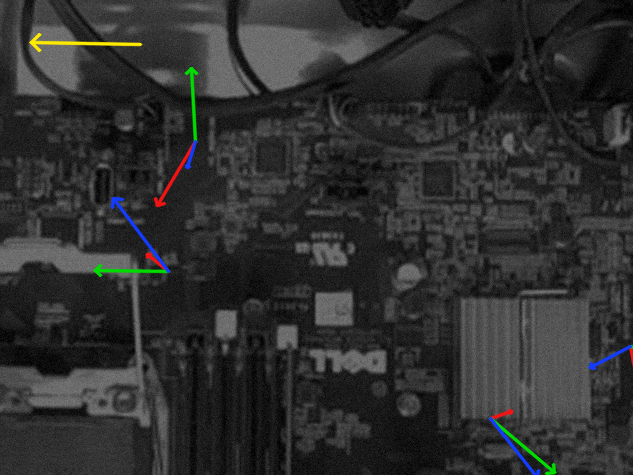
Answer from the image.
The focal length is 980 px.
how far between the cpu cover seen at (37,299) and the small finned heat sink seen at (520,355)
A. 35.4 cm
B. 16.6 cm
B
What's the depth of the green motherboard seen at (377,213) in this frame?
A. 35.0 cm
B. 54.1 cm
A
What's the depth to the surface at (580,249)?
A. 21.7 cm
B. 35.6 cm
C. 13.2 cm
B
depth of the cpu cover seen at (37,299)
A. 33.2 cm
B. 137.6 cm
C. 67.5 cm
A
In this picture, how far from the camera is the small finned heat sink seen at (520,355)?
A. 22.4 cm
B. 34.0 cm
B
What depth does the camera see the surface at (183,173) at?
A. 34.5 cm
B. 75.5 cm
A
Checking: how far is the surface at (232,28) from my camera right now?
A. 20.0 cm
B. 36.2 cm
B
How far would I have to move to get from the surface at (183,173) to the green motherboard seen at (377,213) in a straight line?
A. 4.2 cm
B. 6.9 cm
B
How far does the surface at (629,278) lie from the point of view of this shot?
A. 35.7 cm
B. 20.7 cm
A
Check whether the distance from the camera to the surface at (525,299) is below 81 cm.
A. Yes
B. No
A
